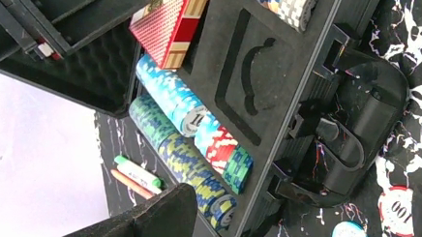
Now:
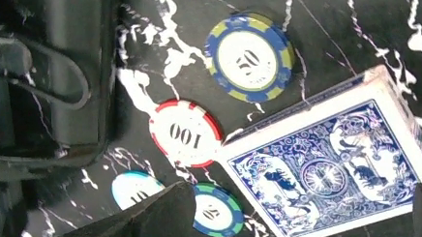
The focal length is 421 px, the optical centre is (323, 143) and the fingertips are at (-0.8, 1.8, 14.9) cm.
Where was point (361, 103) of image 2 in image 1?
out of view
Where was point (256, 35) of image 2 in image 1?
out of view
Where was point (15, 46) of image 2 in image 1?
[333, 126]
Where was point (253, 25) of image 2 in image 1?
out of view
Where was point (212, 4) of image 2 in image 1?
out of view
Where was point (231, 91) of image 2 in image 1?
out of view
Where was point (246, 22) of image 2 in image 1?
out of view
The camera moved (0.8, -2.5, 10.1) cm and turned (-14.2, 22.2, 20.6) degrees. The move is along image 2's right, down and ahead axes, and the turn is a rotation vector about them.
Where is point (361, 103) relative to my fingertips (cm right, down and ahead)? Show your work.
Same point in image 1: out of view, so can't triangulate
Depth ≈ 16.9 cm
Right of the camera = (x - centre x) · depth / focal length = (361 - 323) · 16.9 / 421 = 1.5 cm
Down from the camera = (y - centre y) · depth / focal length = (103 - 143) · 16.9 / 421 = -1.6 cm
Offset = (right, down, depth) - fingertips = (1.5, -1.6, 16.9) - (-0.8, 1.8, 14.9) = (2.3, -3.4, 2.0) cm
Between the fingers? no
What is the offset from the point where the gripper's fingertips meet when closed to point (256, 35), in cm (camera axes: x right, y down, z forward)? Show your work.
Same point in image 1: out of view, so can't triangulate
Depth ≈ 17.6 cm
Right of the camera = (x - centre x) · depth / focal length = (256 - 323) · 17.6 / 421 = -2.8 cm
Down from the camera = (y - centre y) · depth / focal length = (35 - 143) · 17.6 / 421 = -4.5 cm
Offset = (right, down, depth) - fingertips = (-2.8, -4.5, 17.6) - (-0.8, 1.8, 14.9) = (-2.0, -6.3, 2.7) cm
Between the fingers? no
